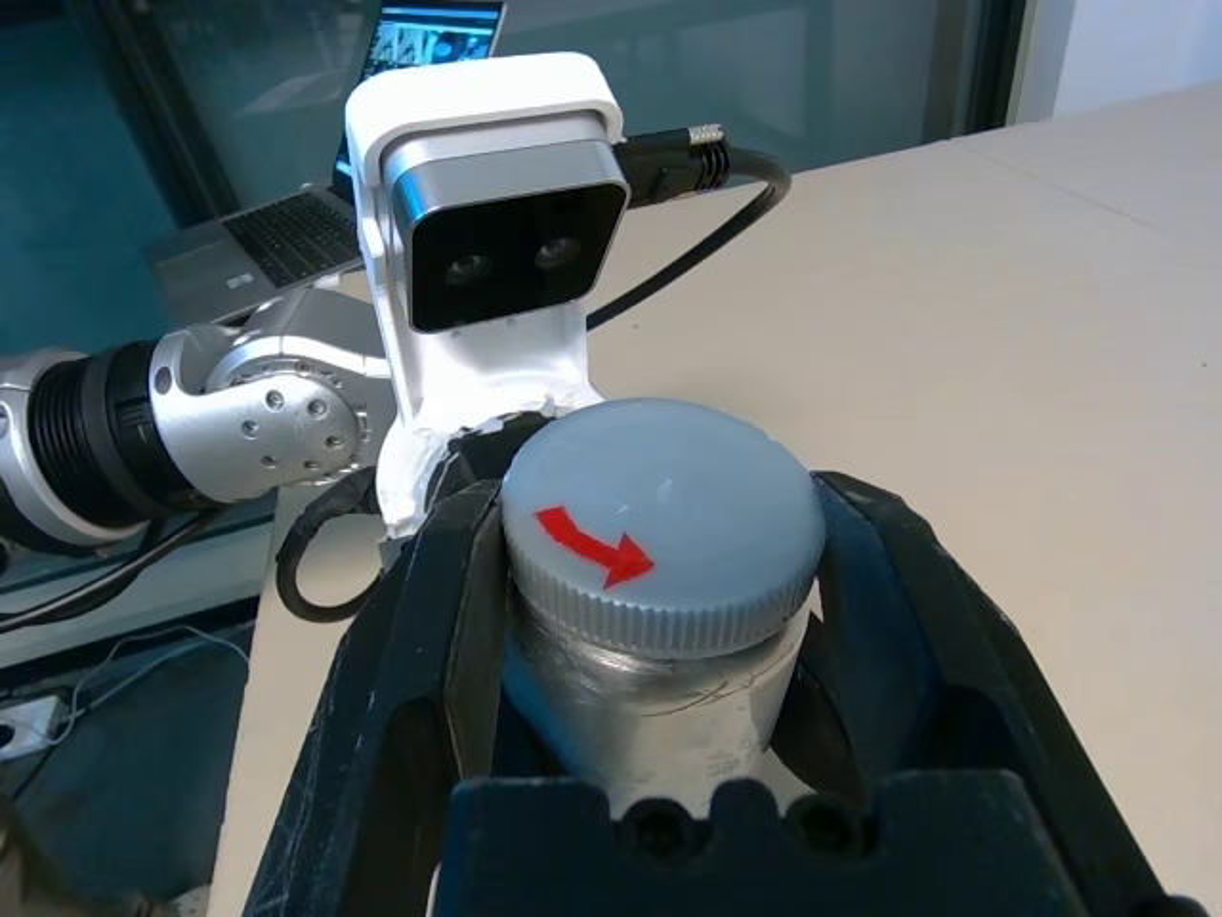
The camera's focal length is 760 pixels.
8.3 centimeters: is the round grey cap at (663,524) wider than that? No.
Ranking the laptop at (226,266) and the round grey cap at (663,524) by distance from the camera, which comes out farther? The laptop.
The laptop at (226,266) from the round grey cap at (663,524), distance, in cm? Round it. Around 70 centimeters.
